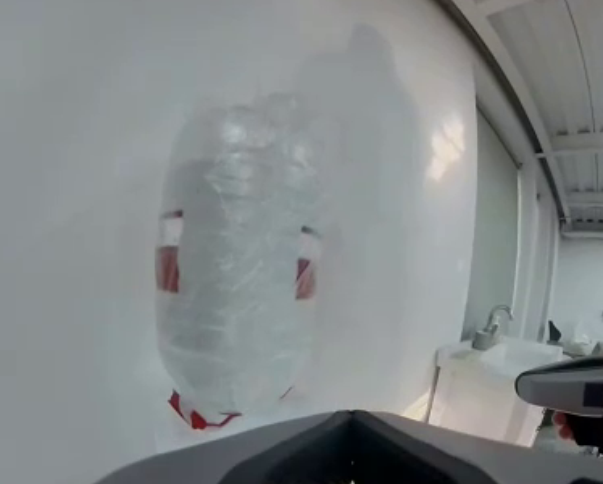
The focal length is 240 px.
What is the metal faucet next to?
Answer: The faucet is at the edge of a white sink.
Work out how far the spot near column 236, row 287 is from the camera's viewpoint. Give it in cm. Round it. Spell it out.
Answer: Twenty-nine centimetres.
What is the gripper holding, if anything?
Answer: Nothing that can be seen.
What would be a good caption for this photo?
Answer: A clear plastic package with red markings against a glossy white surface, with a sink off to the right.
